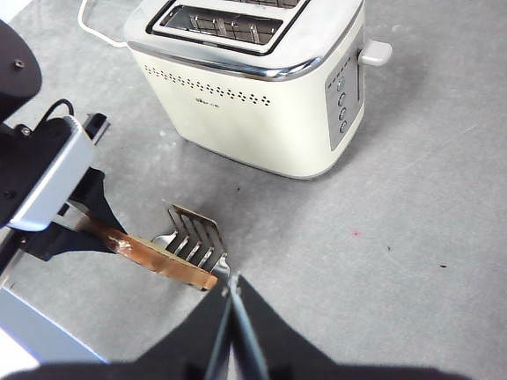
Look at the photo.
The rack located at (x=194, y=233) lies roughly 0.37 m from the fingertips.
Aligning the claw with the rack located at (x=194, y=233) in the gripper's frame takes 0.05 m left and 0.13 m down.
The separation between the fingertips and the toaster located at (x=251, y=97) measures 0.29 m.
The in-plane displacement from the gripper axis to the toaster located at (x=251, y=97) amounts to 0.02 m right and 0.04 m up.
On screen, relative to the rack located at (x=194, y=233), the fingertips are lower.
